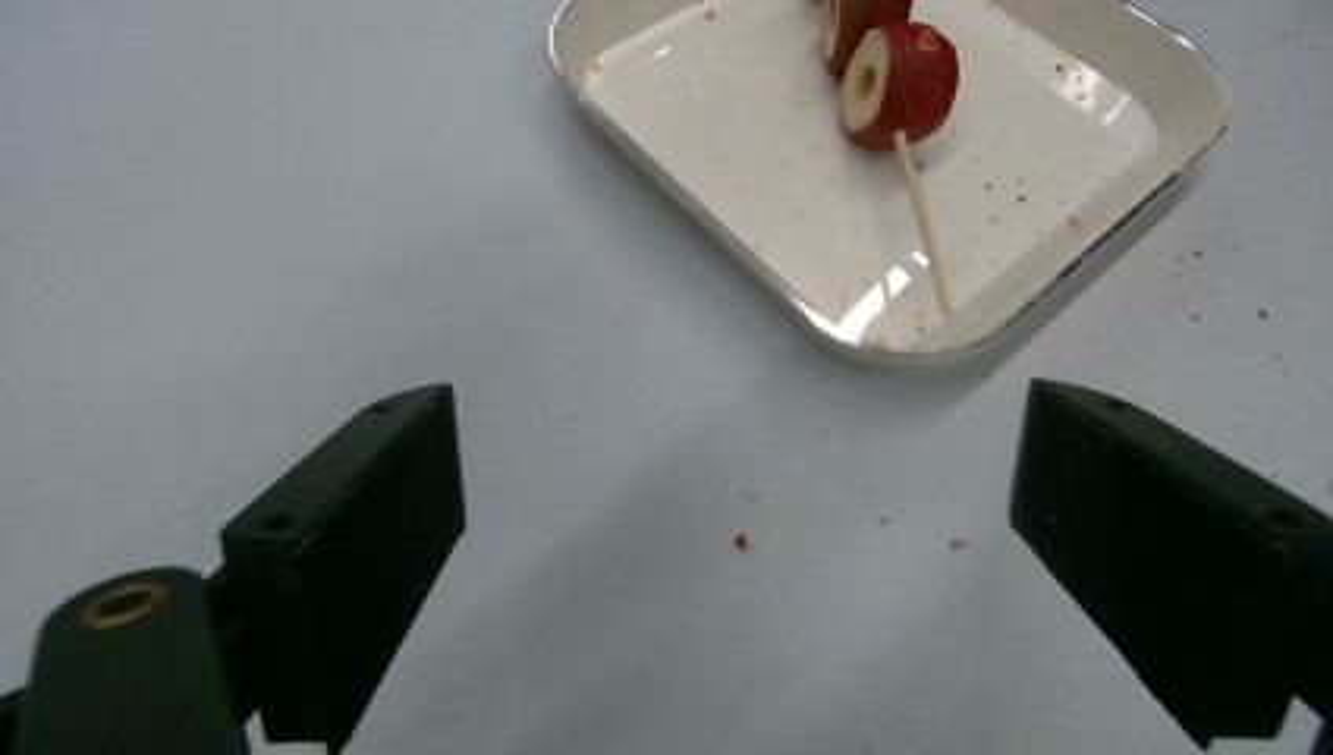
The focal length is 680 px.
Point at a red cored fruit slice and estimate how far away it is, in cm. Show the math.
Position in the image: (900, 86)
Edge pixels: (844, 84), (957, 84)
Apparent size = 957 − 844 = 113 px
Physical size ≈ 3.0 cm
Distance = focal length × physical size ÷ apparent size = 680 × 3.0 ÷ 113 = 18.1 cm
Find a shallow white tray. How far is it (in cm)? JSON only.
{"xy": [1095, 102], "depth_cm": 20.5}
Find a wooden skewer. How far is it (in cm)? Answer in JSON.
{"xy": [900, 136], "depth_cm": 18.1}
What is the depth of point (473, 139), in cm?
19.5
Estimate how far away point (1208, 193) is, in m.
0.194
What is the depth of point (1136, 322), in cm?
17.4
